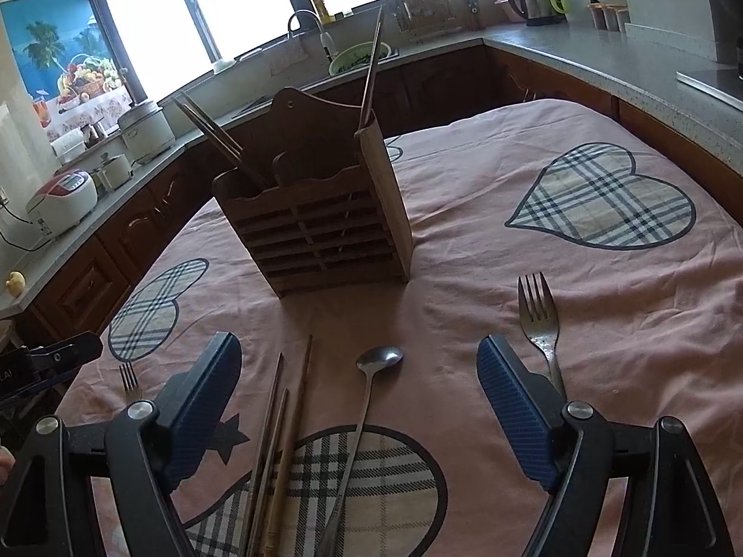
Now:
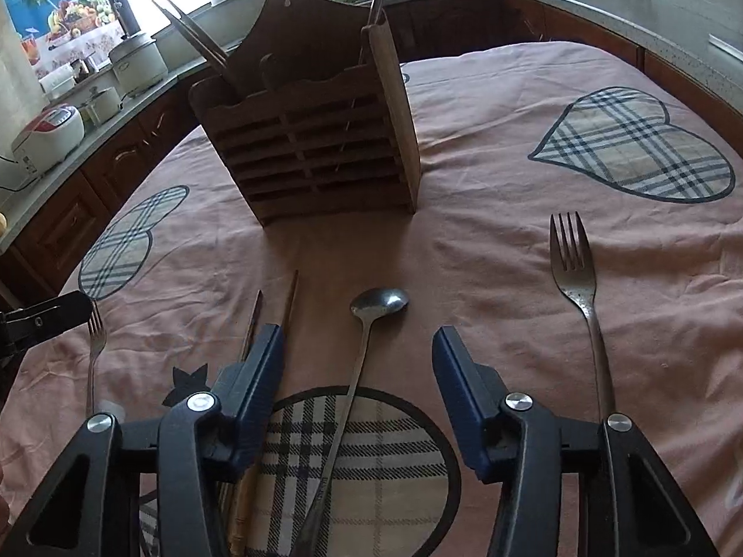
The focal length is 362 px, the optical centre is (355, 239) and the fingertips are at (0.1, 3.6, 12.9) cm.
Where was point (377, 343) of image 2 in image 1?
[378, 390]
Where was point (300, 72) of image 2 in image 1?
[305, 168]
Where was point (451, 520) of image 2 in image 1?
[440, 523]
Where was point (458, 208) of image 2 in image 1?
[444, 276]
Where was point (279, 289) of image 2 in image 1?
[297, 351]
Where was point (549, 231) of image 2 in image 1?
[518, 290]
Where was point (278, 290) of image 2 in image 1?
[296, 352]
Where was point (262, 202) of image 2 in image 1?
[278, 277]
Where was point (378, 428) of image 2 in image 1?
[381, 455]
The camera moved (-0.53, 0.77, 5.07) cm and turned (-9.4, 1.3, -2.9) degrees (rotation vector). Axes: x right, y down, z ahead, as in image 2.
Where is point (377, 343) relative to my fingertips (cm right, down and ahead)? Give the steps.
Same point in image 1: (378, 390)
Lens distortion: too large to triangulate
Depth ~ 18.5 cm
Right of the camera ~ 1.1 cm
Down from the camera ~ 5.5 cm
Offset = (right, down, depth) - fingertips = (1.1, 5.5, 18.5) - (0.1, 3.6, 12.9) = (1.0, 1.9, 5.6) cm
If I closed now, would that point be between the fingertips? no
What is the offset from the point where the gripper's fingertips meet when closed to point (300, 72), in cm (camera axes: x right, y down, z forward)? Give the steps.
Same point in image 1: (305, 168)
Lens distortion: too large to triangulate
Depth ~ 24.4 cm
Right of the camera ~ -4.1 cm
Down from the camera ~ -12.2 cm
Offset = (right, down, depth) - fingertips = (-4.1, -12.2, 24.4) - (0.1, 3.6, 12.9) = (-4.2, -15.8, 11.5) cm
If I closed now, would that point be between the fingertips? no
